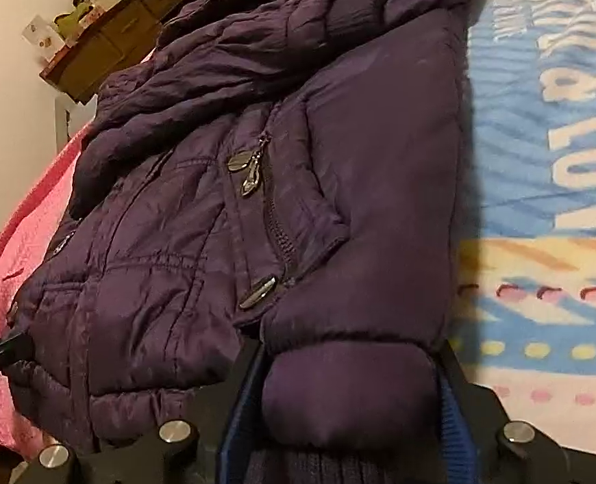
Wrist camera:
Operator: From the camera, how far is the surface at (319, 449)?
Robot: 9.4 cm
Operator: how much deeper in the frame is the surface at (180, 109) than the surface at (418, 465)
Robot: 16.9 cm
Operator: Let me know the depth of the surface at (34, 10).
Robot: 150.8 cm
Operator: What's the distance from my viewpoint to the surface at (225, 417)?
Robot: 8.4 cm
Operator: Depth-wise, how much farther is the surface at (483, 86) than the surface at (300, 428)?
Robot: 7.4 cm
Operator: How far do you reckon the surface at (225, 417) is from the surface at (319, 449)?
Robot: 2.6 cm
